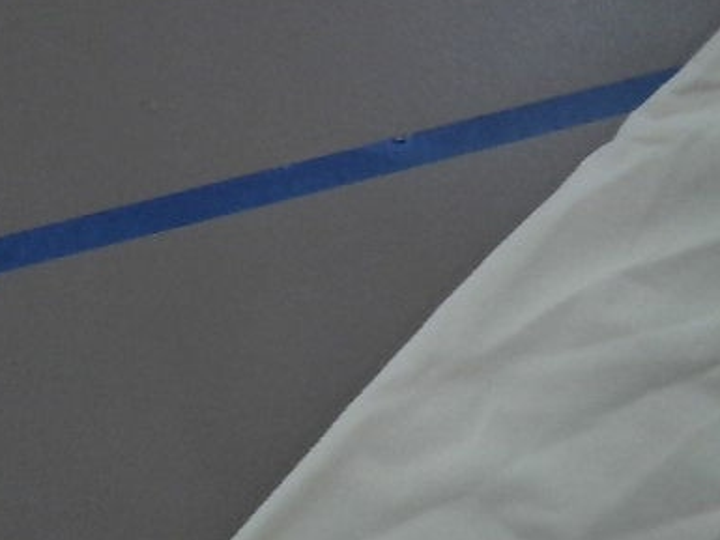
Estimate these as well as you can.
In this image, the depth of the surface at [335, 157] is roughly 0.225m.
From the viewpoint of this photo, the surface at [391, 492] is 0.186m away.
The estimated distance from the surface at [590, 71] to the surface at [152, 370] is 0.140m.
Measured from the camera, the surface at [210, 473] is 0.188m away.
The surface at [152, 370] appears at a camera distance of 0.197m.
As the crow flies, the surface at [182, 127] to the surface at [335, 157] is 0.041m.
